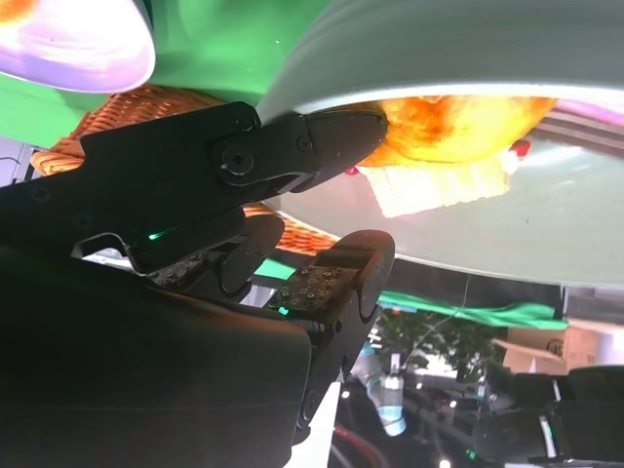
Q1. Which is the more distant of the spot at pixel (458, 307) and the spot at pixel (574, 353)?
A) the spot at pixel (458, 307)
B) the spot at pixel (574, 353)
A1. B

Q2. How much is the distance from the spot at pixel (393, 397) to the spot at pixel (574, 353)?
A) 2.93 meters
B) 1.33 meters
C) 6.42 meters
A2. B

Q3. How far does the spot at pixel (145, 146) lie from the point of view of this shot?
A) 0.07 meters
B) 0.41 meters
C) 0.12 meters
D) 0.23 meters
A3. A

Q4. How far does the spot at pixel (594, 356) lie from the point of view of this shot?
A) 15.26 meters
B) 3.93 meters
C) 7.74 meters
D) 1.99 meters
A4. D

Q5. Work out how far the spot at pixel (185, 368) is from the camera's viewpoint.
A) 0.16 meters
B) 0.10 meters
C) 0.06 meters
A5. C

